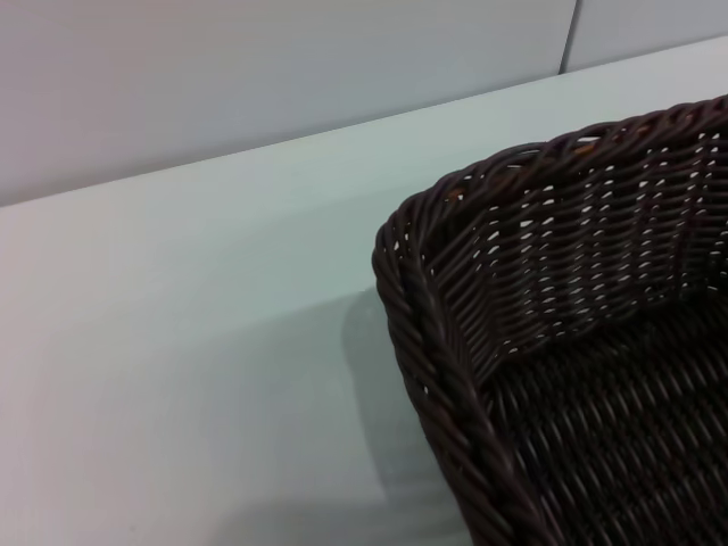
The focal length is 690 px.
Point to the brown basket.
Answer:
(546, 342)

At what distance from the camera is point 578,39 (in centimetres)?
47.1

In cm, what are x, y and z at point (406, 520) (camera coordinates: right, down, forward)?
(2.2, 10.5, 29.9)

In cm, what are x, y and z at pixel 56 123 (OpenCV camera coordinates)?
(-17.0, -8.7, 39.8)

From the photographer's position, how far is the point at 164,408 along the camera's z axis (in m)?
0.334

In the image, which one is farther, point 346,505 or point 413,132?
point 413,132

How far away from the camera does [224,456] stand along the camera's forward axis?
12.50 inches

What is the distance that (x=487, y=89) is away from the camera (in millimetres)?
485

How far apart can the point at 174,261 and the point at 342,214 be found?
10.1 centimetres

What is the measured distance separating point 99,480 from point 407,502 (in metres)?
0.137

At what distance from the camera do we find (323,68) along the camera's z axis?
0.429 meters

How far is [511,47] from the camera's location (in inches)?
18.13

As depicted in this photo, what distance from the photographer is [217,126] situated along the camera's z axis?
43.6cm

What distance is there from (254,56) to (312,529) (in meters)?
0.264

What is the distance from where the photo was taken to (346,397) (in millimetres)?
336

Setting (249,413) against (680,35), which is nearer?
(249,413)

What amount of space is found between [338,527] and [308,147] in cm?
25.0
